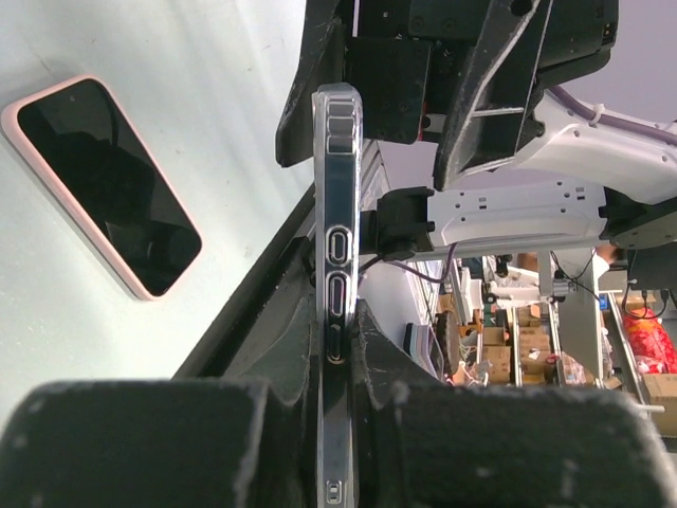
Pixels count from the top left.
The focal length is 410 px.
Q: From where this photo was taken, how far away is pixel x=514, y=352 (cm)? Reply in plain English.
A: The distance between the lens and pixel x=514, y=352 is 415.9 cm.
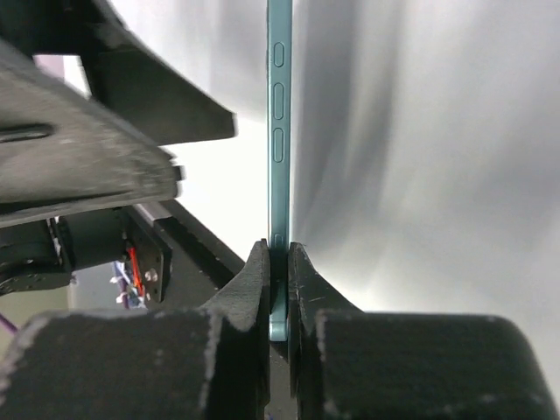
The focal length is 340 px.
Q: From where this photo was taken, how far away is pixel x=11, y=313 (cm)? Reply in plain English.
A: The distance between the lens and pixel x=11, y=313 is 69.6 cm.
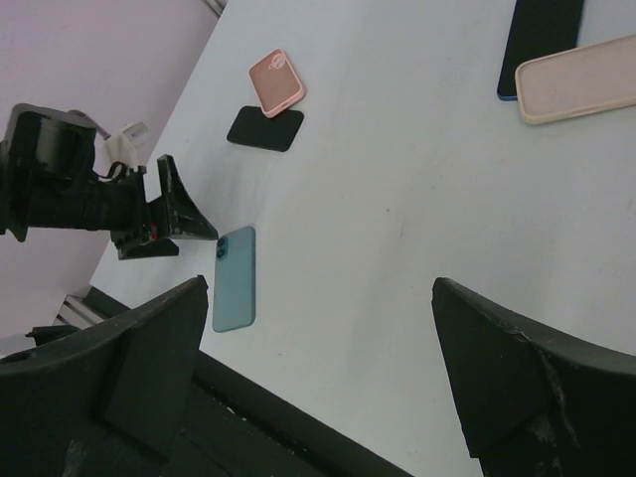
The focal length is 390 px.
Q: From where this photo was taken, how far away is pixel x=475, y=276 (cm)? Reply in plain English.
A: The distance between the lens and pixel x=475, y=276 is 38.0 cm.
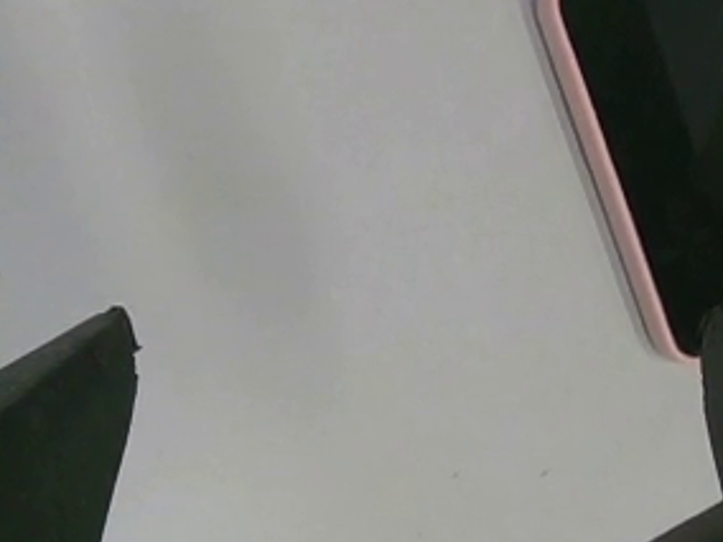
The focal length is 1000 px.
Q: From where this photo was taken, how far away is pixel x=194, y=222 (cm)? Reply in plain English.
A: The distance between the lens and pixel x=194, y=222 is 31.0 cm.
